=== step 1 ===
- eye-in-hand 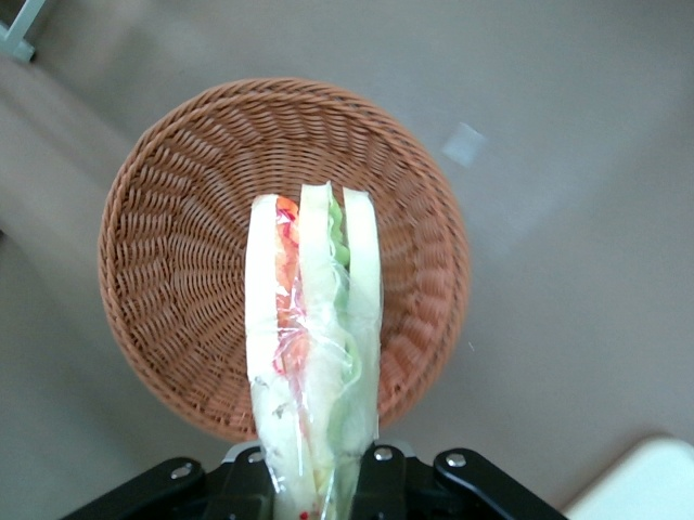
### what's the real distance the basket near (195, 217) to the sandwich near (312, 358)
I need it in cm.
about 28cm

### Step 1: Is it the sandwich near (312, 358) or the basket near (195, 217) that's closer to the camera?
the sandwich

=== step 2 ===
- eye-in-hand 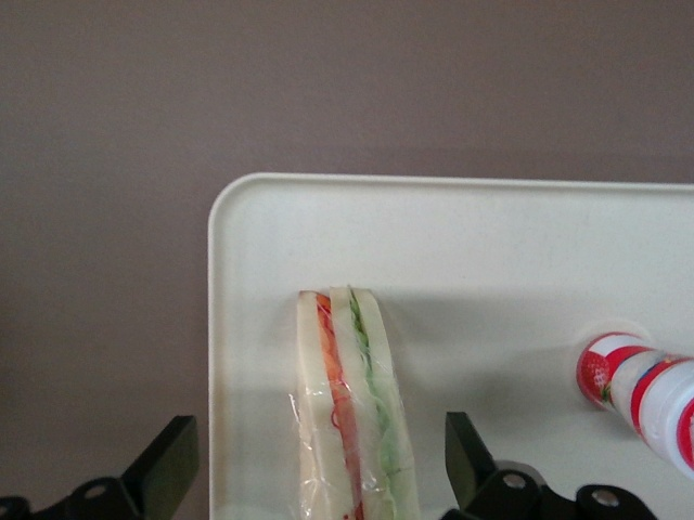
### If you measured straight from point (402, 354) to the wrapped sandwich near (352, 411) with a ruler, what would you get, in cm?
about 9cm

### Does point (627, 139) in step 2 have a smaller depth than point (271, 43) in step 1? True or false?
true

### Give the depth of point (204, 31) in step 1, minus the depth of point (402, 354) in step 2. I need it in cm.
10cm

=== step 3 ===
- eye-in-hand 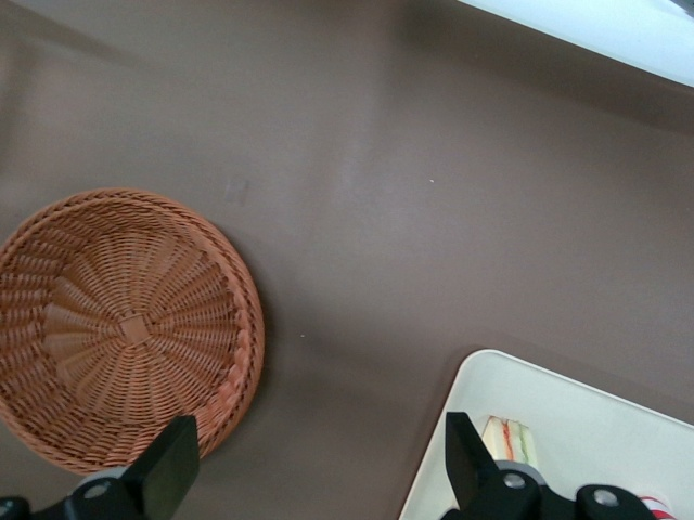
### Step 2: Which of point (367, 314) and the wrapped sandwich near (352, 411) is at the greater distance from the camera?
point (367, 314)

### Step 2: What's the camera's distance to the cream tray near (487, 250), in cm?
about 26cm

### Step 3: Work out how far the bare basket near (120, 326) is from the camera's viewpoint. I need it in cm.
about 46cm

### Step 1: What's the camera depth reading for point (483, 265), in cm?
about 37cm

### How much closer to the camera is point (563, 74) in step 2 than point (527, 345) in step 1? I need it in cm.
12cm

